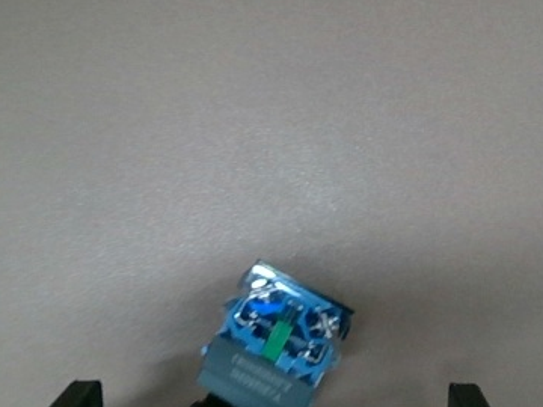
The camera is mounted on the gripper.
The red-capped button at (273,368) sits 170 millimetres from the camera.
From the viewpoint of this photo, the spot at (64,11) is 211 millimetres away.
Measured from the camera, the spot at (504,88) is 203 millimetres away.
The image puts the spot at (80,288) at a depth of 205 millimetres.
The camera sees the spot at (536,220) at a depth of 200 millimetres.
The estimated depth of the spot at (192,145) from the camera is 206 millimetres.
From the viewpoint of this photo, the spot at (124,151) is 207 millimetres away.
